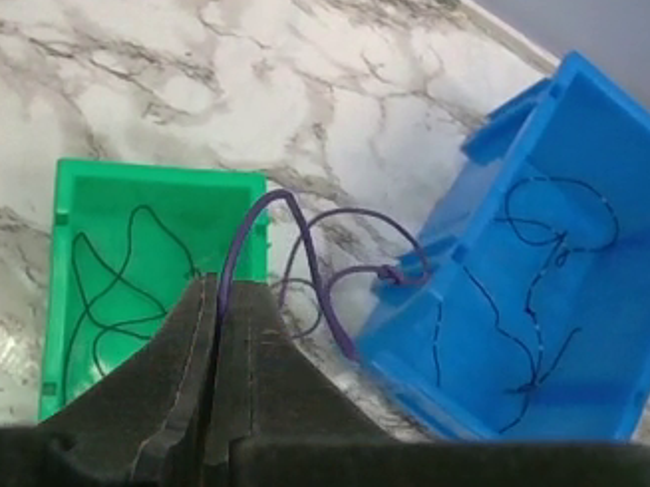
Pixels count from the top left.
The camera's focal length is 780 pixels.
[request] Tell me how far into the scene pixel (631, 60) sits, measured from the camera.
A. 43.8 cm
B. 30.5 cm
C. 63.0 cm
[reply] C
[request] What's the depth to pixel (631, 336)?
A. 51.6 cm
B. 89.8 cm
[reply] A
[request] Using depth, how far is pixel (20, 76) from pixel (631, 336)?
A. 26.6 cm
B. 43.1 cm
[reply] B
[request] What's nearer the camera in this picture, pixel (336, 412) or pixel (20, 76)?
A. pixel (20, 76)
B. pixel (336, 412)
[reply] B
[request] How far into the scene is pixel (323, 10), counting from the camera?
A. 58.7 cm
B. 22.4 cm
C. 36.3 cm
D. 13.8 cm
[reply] A
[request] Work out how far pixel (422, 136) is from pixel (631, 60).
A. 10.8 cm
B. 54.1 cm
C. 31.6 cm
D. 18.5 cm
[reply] D
